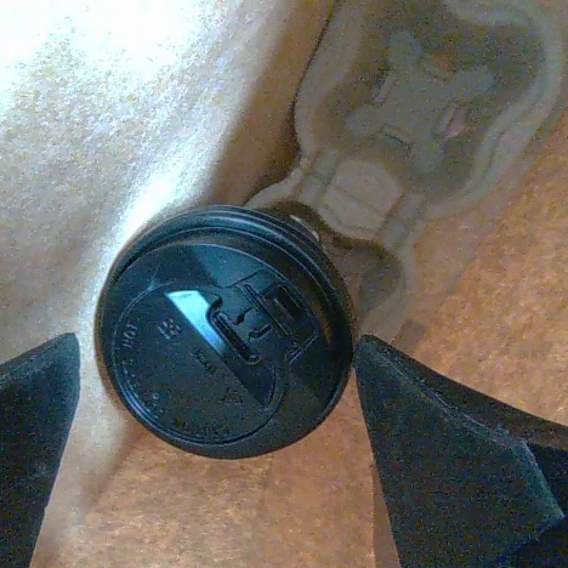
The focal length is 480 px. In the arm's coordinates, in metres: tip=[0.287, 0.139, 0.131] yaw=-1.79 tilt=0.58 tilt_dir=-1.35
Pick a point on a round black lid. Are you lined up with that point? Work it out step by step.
Round black lid: at (222, 324)
Where the gripper would land: (216, 348)
Gap right in the image ~ 0.000 m
Gap up in the image ~ 0.012 m
Image right, in the arm's axes = (cos(yaw), sin(yaw)) = (cos(-1.79), sin(-1.79)) = (-0.217, -0.976)
Image up, in the arm's axes = (-sin(yaw), cos(yaw)) = (0.976, -0.217)
Move = gap right * image right + gap up * image up = 0.000 * (-0.217, -0.976) + 0.012 * (0.976, -0.217) = (0.012, -0.003) m
Target = tip + move = (0.287, 0.139) + (0.012, -0.003) = (0.299, 0.136) m
Length of the move = sqrt(0.012**2 + (-0.003)**2) = 0.012 m
Lined up (within 0.02 m)? 0.012 < 0.02, so yes
